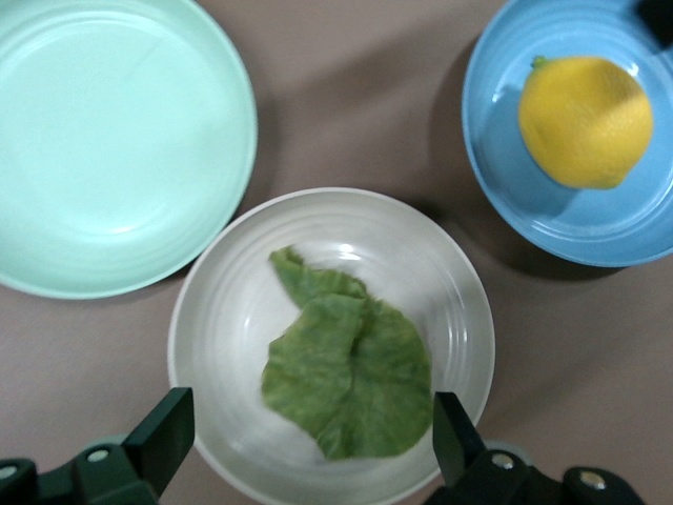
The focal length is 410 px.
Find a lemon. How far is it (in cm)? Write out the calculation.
Pixel: (585, 113)
Edges: (585, 56), (585, 187)
Apparent span = 187 - 56 = 131 px
Real span ≈ 7.3 cm
Depth = focal length × real span / apparent span = 410 × 7.3 / 131 = 22.8 cm
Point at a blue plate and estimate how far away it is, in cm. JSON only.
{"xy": [620, 226], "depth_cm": 27.2}
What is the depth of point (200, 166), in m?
0.260
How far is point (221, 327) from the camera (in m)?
0.257
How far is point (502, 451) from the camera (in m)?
0.108
